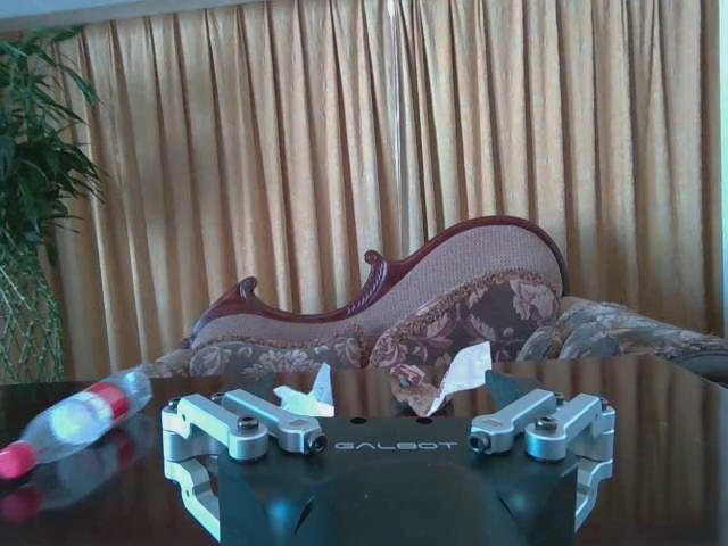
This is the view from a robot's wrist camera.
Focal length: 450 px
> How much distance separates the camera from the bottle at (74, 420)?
0.51 m
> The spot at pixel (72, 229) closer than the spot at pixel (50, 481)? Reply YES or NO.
NO
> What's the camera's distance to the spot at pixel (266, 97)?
2.44 m
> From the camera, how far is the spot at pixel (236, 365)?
1.70 m
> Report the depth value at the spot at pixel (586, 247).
2.39 m
